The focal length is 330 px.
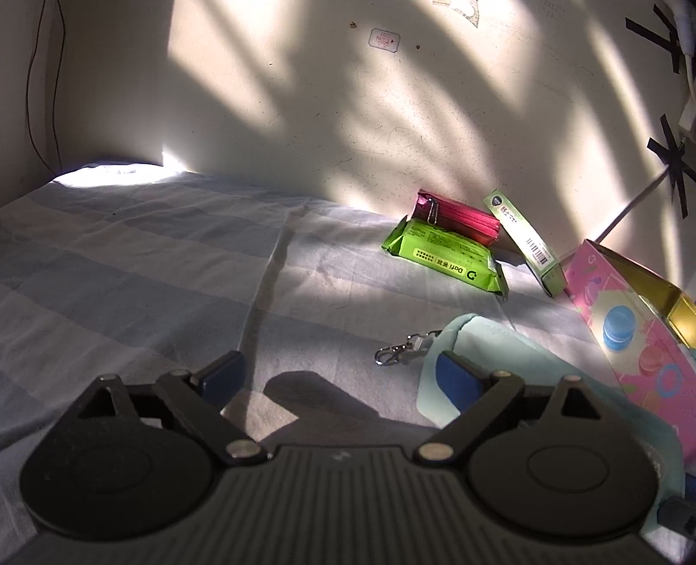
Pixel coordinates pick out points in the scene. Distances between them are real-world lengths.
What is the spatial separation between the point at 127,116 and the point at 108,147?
69 mm

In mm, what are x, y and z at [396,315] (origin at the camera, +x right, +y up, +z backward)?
(35, -24, -236)

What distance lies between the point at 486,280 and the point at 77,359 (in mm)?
329

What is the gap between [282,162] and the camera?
1.281 ft

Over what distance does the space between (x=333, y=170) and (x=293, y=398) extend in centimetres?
30.6

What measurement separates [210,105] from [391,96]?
22.9 centimetres

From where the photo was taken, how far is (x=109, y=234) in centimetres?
23.4

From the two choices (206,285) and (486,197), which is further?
(486,197)

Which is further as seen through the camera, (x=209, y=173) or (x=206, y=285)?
(x=209, y=173)

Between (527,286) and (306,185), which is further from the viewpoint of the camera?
(306,185)

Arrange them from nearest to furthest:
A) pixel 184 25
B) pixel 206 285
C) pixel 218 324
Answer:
pixel 218 324 → pixel 206 285 → pixel 184 25

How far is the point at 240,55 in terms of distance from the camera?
0.310 m

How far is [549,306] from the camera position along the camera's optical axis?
1.000ft

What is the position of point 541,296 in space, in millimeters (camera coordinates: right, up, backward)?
(218, -16, -321)

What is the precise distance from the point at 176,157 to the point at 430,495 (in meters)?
0.481

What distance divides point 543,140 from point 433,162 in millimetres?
154

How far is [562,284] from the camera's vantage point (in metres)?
0.316

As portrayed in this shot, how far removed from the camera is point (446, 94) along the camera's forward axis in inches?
12.69

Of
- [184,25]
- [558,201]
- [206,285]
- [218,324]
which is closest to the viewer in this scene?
[218,324]

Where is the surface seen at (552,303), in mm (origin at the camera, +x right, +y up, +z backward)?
(229, -24, -314)

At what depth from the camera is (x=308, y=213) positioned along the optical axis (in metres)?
0.350

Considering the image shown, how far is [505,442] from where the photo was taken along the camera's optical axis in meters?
0.057

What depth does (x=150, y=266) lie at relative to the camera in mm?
214
